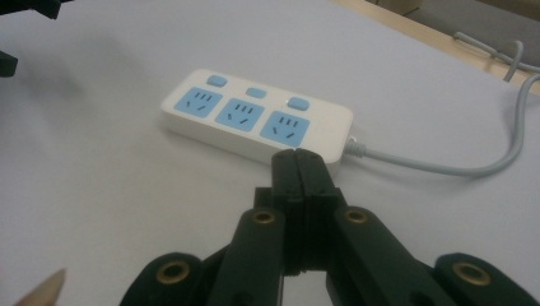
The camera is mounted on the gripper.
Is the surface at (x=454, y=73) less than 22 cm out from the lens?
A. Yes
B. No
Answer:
B
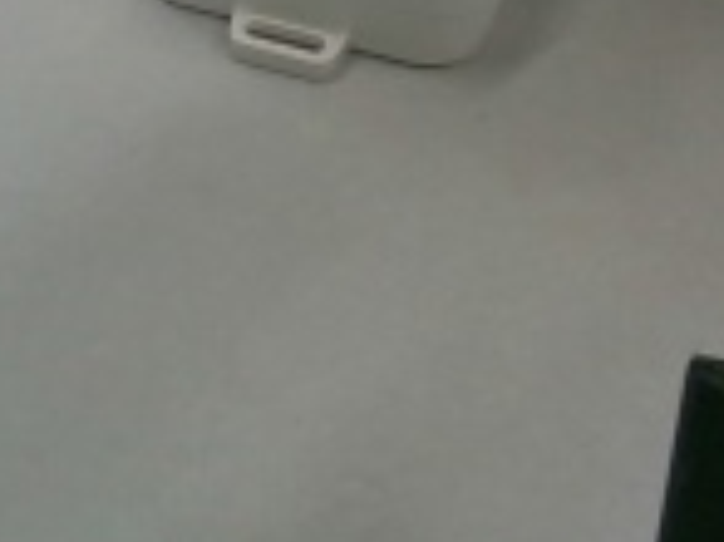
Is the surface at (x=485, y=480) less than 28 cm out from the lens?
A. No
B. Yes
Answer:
B
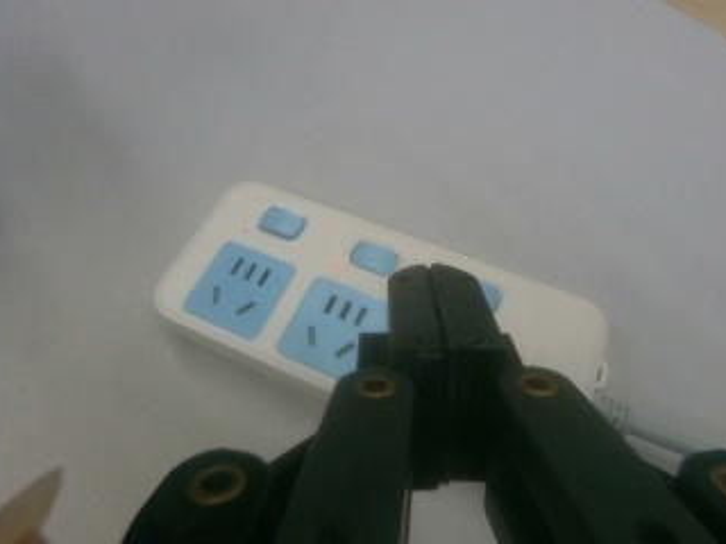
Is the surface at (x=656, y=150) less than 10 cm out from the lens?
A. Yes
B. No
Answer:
B
